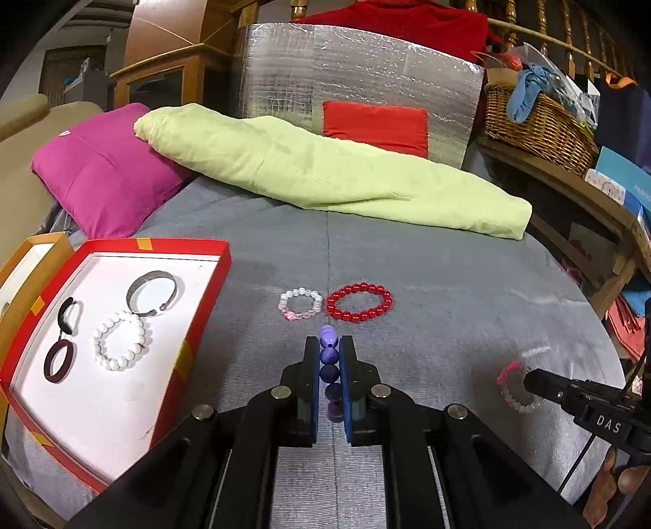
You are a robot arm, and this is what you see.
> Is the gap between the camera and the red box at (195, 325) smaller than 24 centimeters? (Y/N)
Y
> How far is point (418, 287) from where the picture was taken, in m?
0.291 meters
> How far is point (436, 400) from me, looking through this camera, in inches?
6.9 inches
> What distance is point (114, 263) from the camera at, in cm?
25.2 centimeters
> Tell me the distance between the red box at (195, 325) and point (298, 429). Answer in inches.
5.8 inches
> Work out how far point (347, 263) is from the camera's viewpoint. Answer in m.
0.315 meters
